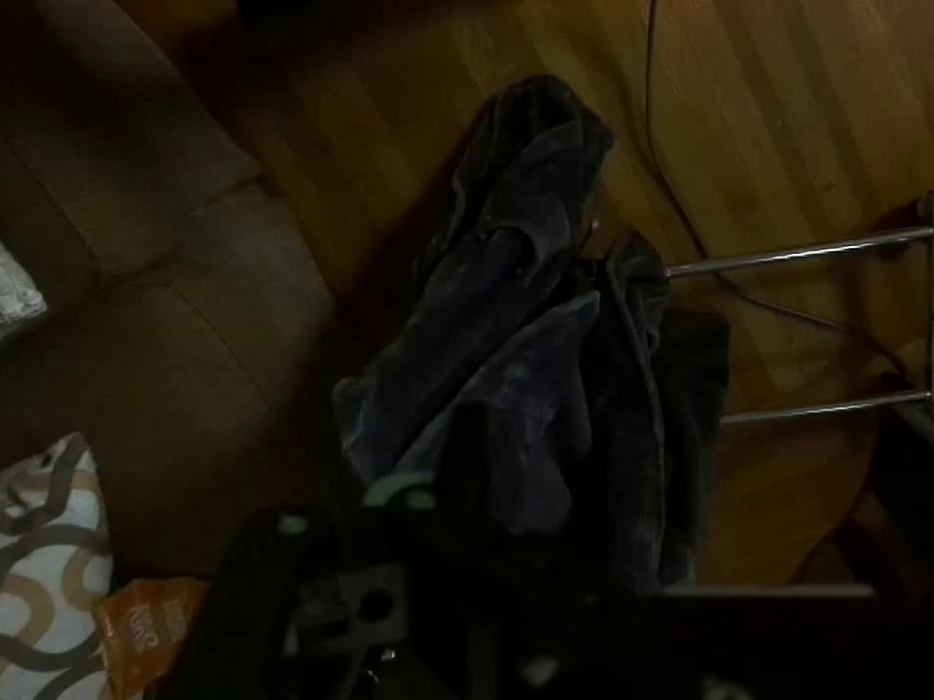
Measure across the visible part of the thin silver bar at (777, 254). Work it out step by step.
Real size: about 38.2 cm
Opposite edges: (665, 273), (932, 230)
Size in pixels = sqrt((932 - 665)^2 + (273 - 230)^2) = 270 px
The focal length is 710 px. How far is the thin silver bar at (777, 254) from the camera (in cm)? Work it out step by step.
Depth = focal length * real size / size in pixels = 710 * 38.2 / 270 = 100.5 cm
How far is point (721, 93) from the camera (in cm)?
107.9
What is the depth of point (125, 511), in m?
0.841
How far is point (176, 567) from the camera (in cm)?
85.9
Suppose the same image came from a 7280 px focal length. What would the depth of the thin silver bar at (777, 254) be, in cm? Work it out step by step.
Depth = focal length * real size / size in pixels = 7280 * 38.2 / 270 = 1030.0 cm
